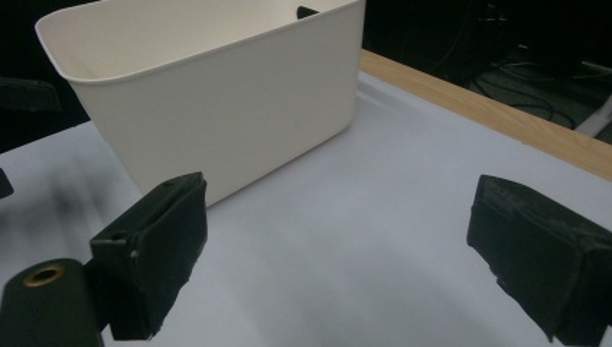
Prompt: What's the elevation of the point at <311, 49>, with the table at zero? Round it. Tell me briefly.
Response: It's 5 in up.

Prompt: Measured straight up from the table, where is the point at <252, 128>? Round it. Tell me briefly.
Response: Its height is 3 in.

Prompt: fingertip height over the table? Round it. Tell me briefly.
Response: The drop is 6 in.

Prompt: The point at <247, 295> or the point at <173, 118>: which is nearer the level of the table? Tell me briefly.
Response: It's the point at <247, 295>.

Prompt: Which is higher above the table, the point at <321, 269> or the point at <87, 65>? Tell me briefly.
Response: It's the point at <87, 65>.

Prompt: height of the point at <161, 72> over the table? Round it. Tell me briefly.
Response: It's 6 in up.

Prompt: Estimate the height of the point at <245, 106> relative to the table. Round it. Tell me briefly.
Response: Its height is 4 in.

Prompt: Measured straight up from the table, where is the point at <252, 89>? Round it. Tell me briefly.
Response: It's 4 in up.

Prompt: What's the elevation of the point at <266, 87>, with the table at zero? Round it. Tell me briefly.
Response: Its height is 4 in.

